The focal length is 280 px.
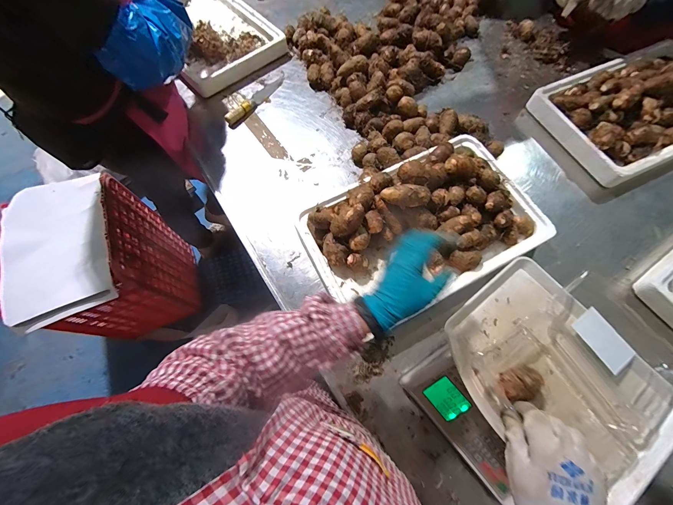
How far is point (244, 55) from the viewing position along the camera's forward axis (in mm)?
822

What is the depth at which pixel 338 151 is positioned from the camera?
0.707 metres

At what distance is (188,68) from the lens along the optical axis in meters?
0.785

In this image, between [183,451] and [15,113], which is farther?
[15,113]

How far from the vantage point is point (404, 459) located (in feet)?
1.576

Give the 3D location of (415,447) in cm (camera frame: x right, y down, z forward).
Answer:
(13.5, 33.4, 48.3)

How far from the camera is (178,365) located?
0.287m

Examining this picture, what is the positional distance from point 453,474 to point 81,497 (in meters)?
0.523

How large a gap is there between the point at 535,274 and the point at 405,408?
0.319 meters

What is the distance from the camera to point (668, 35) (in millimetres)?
796

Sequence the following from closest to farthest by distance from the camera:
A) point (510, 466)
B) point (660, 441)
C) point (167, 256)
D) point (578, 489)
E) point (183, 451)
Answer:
point (183, 451) → point (578, 489) → point (510, 466) → point (660, 441) → point (167, 256)

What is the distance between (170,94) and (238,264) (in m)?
0.875

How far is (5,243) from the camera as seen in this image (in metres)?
0.813

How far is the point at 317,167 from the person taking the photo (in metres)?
0.693

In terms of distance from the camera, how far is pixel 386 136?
69.6cm

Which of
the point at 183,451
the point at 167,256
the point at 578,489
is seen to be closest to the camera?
the point at 183,451

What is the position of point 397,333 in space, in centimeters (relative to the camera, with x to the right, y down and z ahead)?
(11.8, 15.7, 54.6)

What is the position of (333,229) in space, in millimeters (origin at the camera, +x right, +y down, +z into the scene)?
(-5, -44, 538)

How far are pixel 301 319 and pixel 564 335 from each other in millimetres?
403

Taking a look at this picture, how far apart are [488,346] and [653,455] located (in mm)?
234

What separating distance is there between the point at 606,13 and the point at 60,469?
1.245 metres

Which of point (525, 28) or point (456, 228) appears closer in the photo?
point (456, 228)

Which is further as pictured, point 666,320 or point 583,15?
point 583,15
